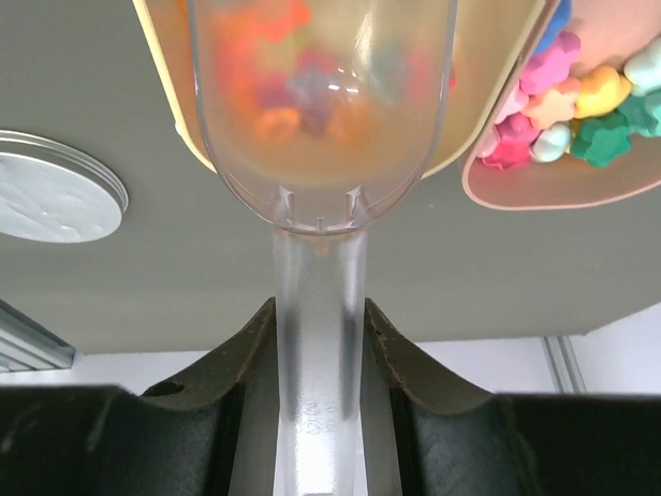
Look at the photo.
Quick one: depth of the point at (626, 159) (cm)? 19.1cm
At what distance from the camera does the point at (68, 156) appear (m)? 0.199m
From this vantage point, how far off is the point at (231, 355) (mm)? 91mm
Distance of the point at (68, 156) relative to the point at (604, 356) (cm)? 69.7cm
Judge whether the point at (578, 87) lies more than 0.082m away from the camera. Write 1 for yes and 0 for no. 1
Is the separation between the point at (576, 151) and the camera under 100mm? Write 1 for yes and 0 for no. 0
